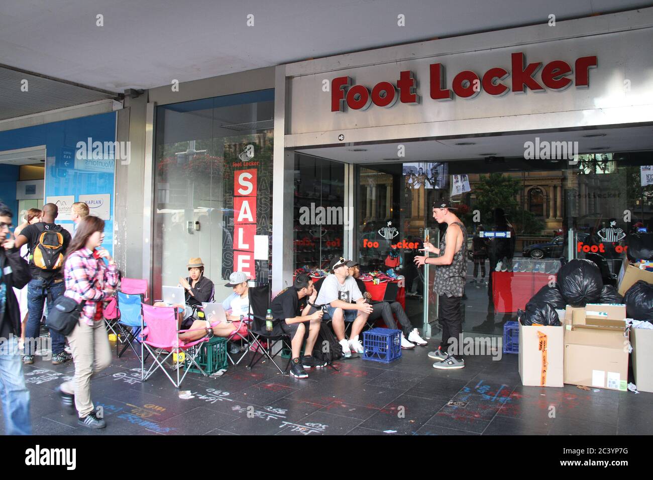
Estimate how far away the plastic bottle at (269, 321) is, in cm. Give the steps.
Opposite edges: (269, 308), (269, 331)
Actual size ≈ 26.7 cm
Apparent size = 331 - 308 = 23 px
Focal length ≈ 510 px
Distance from the camera = focal length × actual size / apparent size = 510 × 26.7 / 23 = 592.0 cm
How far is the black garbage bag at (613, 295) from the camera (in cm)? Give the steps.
Opposite edges: (599, 296), (623, 297)
Actual size ≈ 26.2 cm
Apparent size = √((623 - 599)² + (297 - 296)²) = 24 px
Distance from the camera = focal length × actual size / apparent size = 510 × 26.2 / 24 = 556.8 cm
